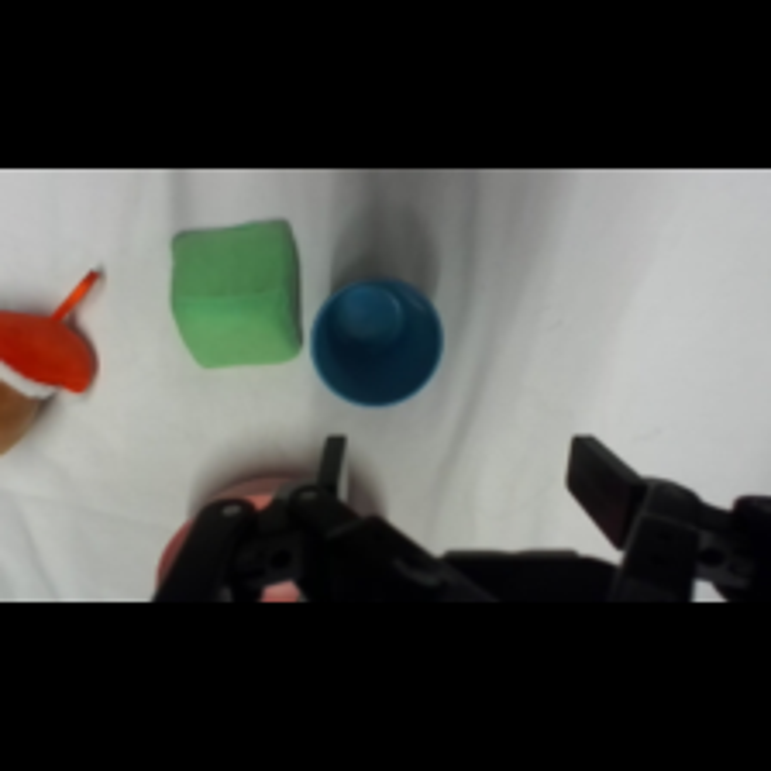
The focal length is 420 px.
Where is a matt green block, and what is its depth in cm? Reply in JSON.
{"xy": [235, 294], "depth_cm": 27.0}
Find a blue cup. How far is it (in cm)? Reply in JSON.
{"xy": [376, 342], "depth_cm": 32.7}
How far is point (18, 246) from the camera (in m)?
0.286
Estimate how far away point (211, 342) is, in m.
0.284
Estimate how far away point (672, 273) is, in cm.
33.4
